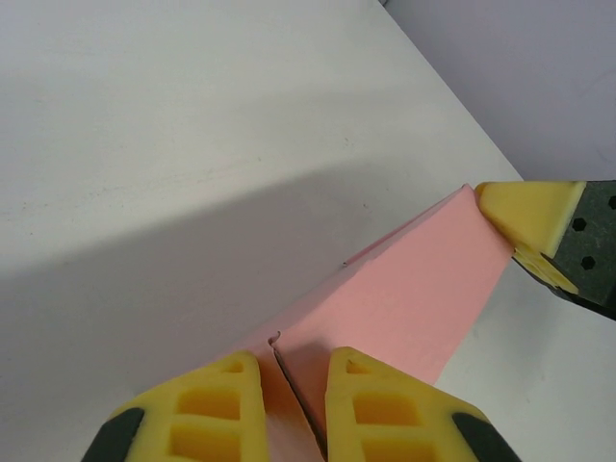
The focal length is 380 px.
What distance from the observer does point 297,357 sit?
0.279 feet

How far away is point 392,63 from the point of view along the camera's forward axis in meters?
0.50

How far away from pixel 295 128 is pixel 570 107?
435 mm

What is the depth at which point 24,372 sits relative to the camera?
0.14 m

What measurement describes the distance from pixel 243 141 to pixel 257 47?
0.405 feet

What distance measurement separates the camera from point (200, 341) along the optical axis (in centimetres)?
17.7

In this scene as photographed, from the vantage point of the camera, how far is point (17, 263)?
0.500ft

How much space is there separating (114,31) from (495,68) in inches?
20.96

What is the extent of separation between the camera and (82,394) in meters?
0.14

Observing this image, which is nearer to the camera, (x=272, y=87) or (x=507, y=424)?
(x=507, y=424)

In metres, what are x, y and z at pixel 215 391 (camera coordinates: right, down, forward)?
(-0.017, 0.030, 0.070)

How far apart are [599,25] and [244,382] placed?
623mm

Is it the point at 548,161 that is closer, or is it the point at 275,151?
the point at 275,151

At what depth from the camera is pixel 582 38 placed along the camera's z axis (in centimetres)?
48.7

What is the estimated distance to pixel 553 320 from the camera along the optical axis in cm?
38.2

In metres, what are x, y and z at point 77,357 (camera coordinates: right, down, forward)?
(-0.090, 0.050, 0.148)

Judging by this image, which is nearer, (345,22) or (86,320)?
(86,320)
